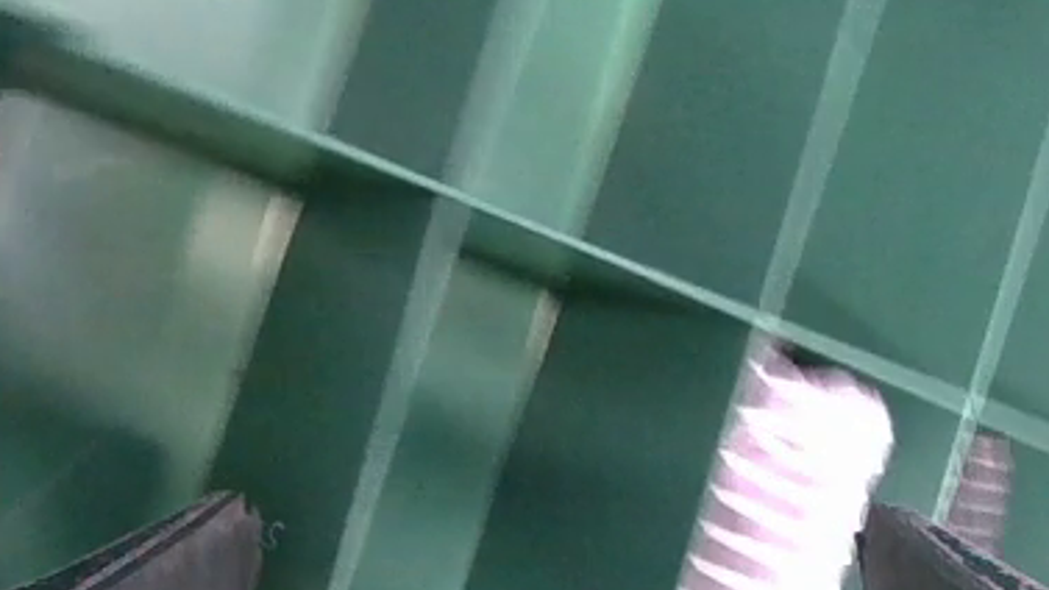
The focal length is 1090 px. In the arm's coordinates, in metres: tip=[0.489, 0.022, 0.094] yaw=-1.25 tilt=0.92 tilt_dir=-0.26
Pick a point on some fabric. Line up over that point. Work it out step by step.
Fabric: pixel (805, 449)
Going straight down, the gripper lands at: (343, 436)
Error right in the picture ≈ 0.060 m
Error up in the picture ≈ 0.001 m
Picture right, in the arm's axes = (cos(yaw), sin(yaw)) = (cos(-1.25), sin(-1.25)) = (0.315, -0.949)
Picture up, in the arm's axes = (-sin(yaw), cos(yaw)) = (0.949, 0.315)
Move = error right * picture right + error up * picture up = 0.060 * (0.315, -0.949) + 0.001 * (0.949, 0.315) = (0.020, -0.057) m
New position = tip + move = (0.489, 0.022) + (0.020, -0.057) = (0.509, -0.035) m
Distance to move = sqrt(0.020^2 + (-0.057)^2) = 0.060 m
Already lined up (within 0.02 m)? 0.060 >= 0.02, so no
